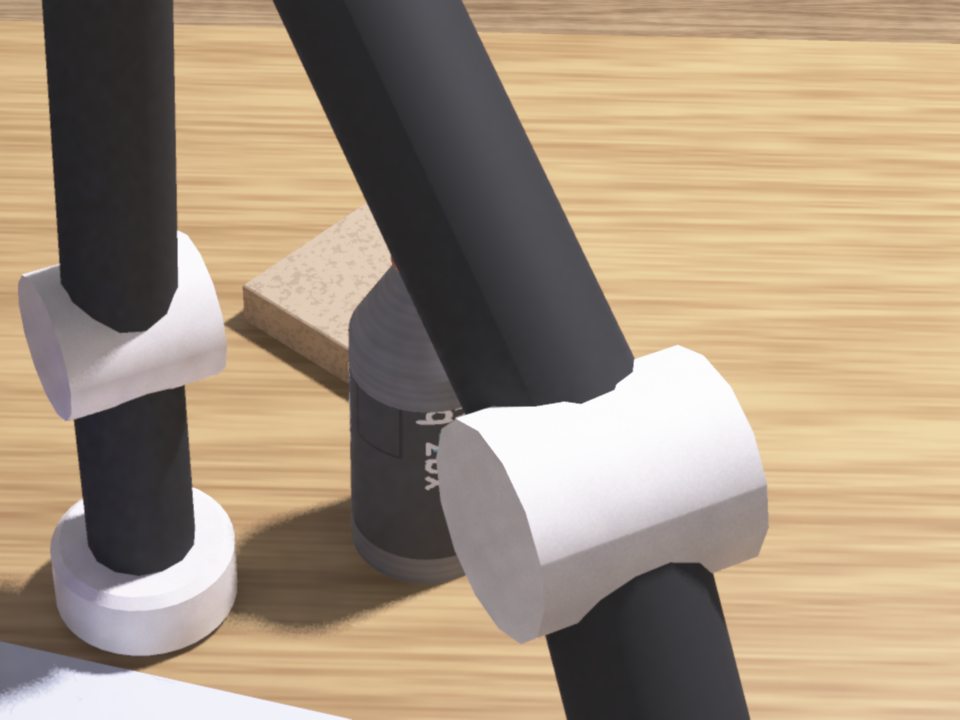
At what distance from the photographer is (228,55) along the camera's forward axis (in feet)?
4.566

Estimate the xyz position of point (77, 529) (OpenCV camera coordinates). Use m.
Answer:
(-0.168, 0.071, 1.072)

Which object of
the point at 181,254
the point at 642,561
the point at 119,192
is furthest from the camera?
the point at 181,254

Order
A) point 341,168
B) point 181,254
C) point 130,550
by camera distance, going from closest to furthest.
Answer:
point 181,254 < point 130,550 < point 341,168

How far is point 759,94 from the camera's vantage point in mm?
1375

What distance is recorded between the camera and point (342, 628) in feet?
3.546

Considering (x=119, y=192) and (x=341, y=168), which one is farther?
(x=341, y=168)

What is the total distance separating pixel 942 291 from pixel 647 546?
0.664m

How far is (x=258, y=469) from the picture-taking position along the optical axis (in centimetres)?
115.1

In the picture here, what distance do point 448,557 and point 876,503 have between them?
198 mm

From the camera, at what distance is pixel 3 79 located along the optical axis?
4.497 ft

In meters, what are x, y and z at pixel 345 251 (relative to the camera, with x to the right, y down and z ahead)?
(-0.064, -0.052, 1.232)

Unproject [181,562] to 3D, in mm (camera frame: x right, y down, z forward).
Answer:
(-123, 83, 1059)

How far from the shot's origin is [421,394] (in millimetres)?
1028

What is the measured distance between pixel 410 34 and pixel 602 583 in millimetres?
147

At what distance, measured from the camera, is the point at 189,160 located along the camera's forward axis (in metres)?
1.321

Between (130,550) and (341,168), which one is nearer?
(130,550)

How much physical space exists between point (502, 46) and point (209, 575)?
451 mm

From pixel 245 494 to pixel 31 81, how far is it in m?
0.339

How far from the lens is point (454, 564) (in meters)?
1.097

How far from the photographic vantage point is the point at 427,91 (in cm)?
64.7

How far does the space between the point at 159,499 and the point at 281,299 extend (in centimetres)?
19.8
